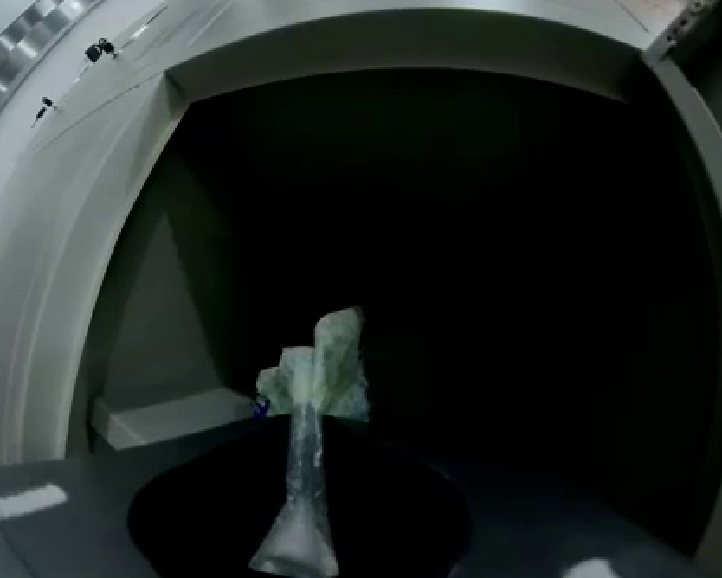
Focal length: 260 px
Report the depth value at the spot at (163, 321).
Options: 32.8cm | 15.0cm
15.0cm

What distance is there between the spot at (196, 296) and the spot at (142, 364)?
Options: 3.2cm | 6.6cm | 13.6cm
6.6cm

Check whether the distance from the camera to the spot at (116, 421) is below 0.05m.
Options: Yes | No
No

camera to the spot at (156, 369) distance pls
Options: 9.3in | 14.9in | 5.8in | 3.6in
5.8in

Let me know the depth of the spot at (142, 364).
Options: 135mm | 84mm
135mm

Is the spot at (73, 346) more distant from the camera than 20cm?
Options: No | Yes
No

